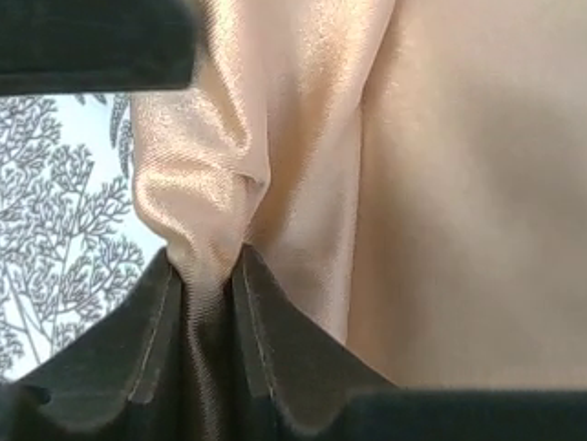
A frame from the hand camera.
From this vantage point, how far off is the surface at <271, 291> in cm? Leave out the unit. 11.6
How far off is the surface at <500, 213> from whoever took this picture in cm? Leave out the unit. 14.3
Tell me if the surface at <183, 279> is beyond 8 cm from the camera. Yes.
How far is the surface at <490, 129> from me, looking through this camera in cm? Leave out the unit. 14.2
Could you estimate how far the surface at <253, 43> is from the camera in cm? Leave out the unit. 12.6
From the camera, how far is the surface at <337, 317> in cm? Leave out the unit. 15.6
